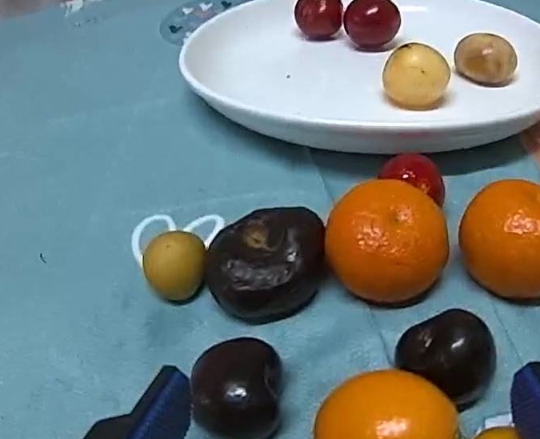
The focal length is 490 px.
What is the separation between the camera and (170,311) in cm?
18.3

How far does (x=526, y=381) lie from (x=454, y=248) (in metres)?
0.10

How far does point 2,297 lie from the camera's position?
0.20 metres

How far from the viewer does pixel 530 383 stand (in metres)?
0.09

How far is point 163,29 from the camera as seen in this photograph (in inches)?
16.77

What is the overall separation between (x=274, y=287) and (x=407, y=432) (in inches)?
2.88

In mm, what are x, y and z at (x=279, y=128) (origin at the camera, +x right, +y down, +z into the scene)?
(4, -43, 231)

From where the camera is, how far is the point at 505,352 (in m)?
0.15

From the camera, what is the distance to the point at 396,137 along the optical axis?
21.3cm

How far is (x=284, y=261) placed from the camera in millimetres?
170

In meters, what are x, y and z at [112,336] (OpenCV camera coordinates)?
(-0.061, 0.043, 0.176)

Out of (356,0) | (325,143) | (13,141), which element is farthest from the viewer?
(356,0)

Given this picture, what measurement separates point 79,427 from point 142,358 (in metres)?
0.04

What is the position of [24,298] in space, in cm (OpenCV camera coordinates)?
(-10.9, 3.3, 19.4)

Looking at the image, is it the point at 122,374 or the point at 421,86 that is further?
the point at 421,86

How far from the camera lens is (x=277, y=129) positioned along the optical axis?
0.23 m

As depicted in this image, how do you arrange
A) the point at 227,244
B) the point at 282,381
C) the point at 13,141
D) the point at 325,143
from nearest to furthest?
the point at 282,381 < the point at 227,244 < the point at 325,143 < the point at 13,141

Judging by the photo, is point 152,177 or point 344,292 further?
point 152,177

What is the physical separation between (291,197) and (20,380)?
0.14m

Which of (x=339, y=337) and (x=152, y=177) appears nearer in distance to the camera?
(x=339, y=337)

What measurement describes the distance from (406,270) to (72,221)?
161 mm

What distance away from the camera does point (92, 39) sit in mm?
437

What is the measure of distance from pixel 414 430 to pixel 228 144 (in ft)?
0.63
